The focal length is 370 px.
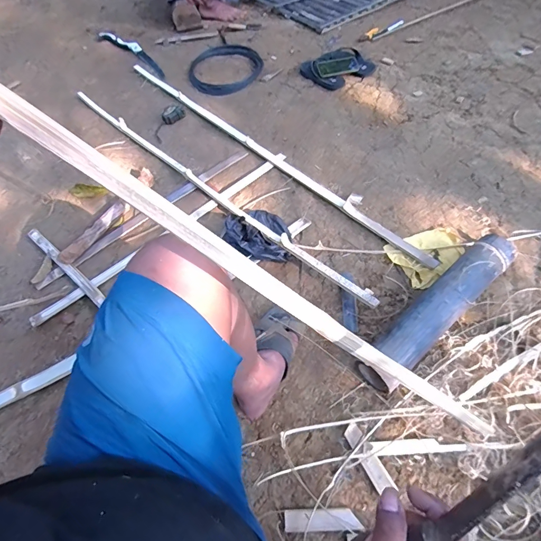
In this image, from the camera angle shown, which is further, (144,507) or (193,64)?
(193,64)

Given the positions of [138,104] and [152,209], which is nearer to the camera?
[152,209]

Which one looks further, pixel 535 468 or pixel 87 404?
pixel 87 404

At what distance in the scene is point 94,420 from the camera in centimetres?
37.6

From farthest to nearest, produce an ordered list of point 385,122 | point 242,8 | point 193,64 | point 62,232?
point 242,8, point 193,64, point 385,122, point 62,232

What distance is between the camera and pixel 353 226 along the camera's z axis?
3.528 feet

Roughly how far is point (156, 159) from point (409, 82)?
3.454 ft

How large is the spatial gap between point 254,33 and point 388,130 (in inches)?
37.84

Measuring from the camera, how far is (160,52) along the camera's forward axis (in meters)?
1.765

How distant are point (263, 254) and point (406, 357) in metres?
0.440

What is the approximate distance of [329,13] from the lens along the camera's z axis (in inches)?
74.19

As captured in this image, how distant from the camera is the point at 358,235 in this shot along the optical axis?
3.468 feet

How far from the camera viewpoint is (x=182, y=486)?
0.337m

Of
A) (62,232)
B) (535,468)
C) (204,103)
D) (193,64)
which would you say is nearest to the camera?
(535,468)

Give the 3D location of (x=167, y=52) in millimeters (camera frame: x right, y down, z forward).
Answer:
(-495, -1045, 1761)

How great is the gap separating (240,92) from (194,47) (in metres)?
0.445

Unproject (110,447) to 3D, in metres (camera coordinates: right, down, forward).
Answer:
(-0.164, 0.181, 0.376)

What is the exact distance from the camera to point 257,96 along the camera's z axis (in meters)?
1.491

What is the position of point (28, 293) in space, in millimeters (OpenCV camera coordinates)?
(-694, 66, 1055)

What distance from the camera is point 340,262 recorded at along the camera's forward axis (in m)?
1.005

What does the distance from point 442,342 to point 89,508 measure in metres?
0.781

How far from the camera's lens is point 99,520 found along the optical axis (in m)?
0.253

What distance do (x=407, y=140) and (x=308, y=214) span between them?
1.592 feet
